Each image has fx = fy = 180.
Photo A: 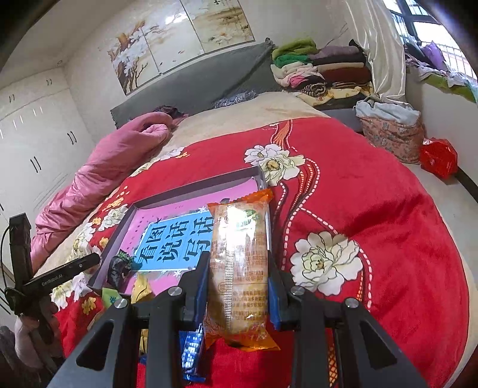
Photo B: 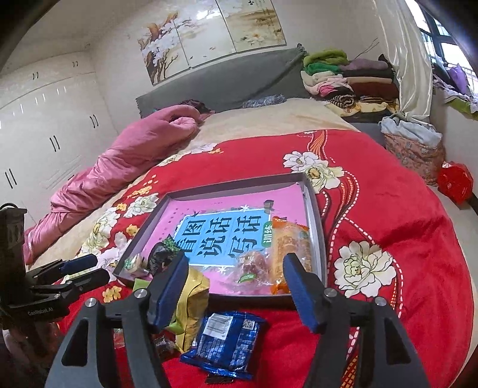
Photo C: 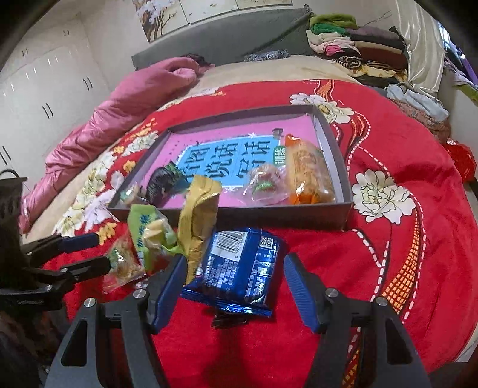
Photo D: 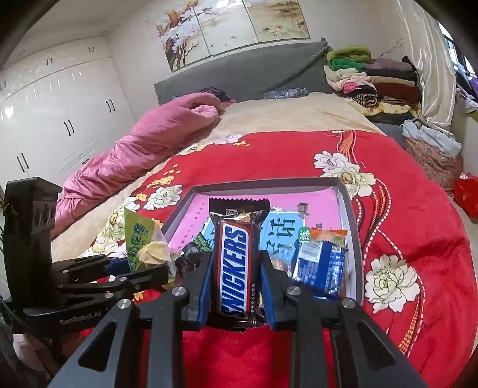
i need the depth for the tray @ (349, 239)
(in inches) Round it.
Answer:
8 inches
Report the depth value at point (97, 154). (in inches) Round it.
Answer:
72 inches
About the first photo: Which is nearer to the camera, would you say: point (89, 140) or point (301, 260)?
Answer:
point (301, 260)
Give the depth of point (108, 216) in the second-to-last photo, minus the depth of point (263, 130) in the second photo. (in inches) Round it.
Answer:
-20 inches
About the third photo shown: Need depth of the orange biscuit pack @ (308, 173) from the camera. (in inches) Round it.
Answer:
6 inches
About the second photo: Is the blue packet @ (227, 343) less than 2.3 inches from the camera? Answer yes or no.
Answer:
no
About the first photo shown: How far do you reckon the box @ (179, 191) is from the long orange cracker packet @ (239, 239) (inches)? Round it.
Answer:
11 inches
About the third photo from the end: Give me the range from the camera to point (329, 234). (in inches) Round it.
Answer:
9 inches
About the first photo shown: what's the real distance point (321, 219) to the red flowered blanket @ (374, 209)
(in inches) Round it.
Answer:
3 inches
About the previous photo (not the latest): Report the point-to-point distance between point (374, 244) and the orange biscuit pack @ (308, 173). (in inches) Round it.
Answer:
4 inches
